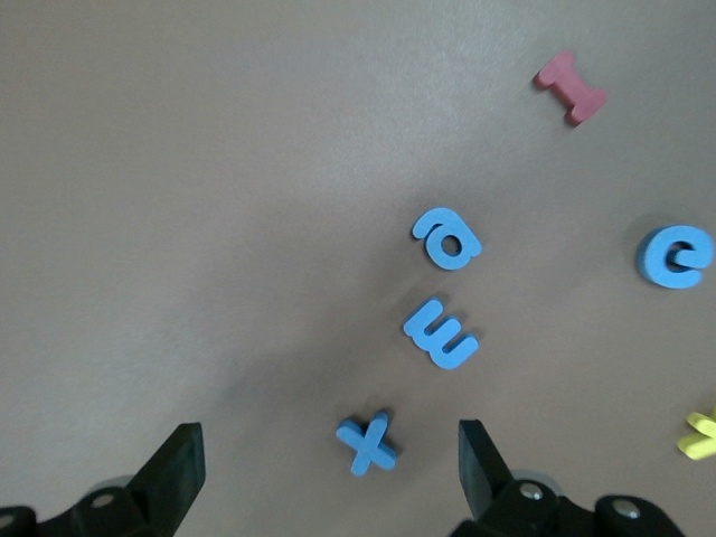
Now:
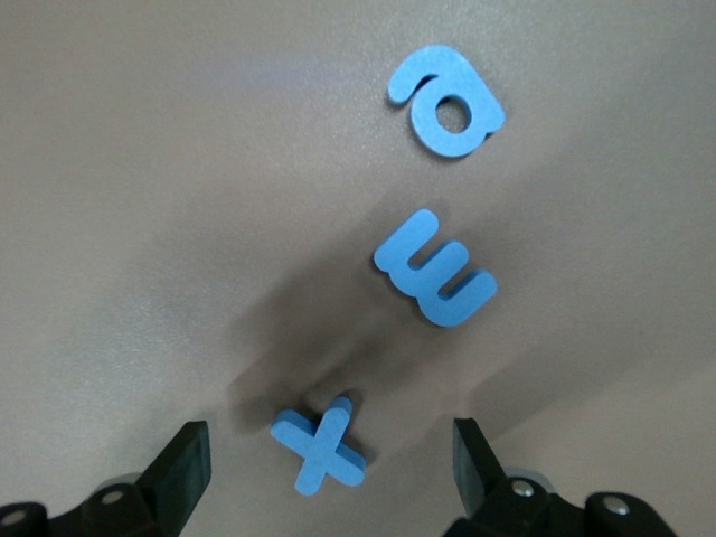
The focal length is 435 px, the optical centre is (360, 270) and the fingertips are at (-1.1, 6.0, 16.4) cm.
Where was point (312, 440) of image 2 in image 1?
[362, 440]
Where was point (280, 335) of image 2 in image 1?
[342, 372]
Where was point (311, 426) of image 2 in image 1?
[362, 431]
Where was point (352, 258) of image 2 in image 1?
[390, 326]
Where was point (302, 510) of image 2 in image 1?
[356, 485]
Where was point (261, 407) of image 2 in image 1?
[328, 418]
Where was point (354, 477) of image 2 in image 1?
[389, 464]
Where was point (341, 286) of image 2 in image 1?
[382, 343]
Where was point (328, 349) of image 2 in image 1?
[372, 382]
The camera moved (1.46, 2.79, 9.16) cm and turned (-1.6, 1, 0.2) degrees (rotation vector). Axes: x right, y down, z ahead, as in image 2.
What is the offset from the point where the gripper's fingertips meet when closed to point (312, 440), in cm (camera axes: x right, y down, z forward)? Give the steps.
In image 1: (362, 440)
Lens distortion: small
Without the rotation = (362, 440) rotated by (1.6, -1, -0.2) degrees = (355, 426)
Parallax in x = 355 - 312 = 43 px
Pixels from centre = 355 - 360 = -5 px
Depth = (focal length * move right - pixels from centre * move ahead) / parallax = (435 * 1.46 - (-5) * 9.16) / 43 = (635.1 - (-45.8)) / 43 = 680.9 / 43 = 15.8 cm
Right of the camera = (x - centre x) * depth / focal length = (312 - 360) * 15.8 / 435 = -1.7 cm
Down from the camera = (y - centre y) * depth / focal length = (440 - 270) * 15.8 / 435 = 6.2 cm
From the fingertips = (right, down, depth) - fingertips = (-1.7, 6.2, 15.8) - (-1.1, 6.0, 16.4) = (-0.6, 0.2, -0.6) cm
Between the fingers? yes
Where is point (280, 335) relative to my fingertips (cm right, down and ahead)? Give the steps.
In image 1: (342, 372)
Lens distortion: small
Without the rotation = (342, 372) rotated by (1.6, -1, -0.2) degrees = (335, 359)
Parallax in x = 335 - 280 = 55 px
Pixels from centre = 335 - 360 = -25 px
Depth = (focal length * move right - pixels from centre * move ahead) / parallax = (435 * 1.46 - (-25) * 9.16) / 55 = (635.1 - (-229)) / 55 = 864.1 / 55 = 15.7 cm
Right of the camera = (x - centre x) * depth / focal length = (280 - 360) * 15.7 / 435 = -2.9 cm
Down from the camera = (y - centre y) * depth / focal length = (335 - 270) * 15.7 / 435 = 2.3 cm
From the fingertips = (right, down, depth) - fingertips = (-2.9, 2.3, 15.7) - (-1.1, 6.0, 16.4) = (-1.8, -3.7, -0.7) cm
Between the fingers? no
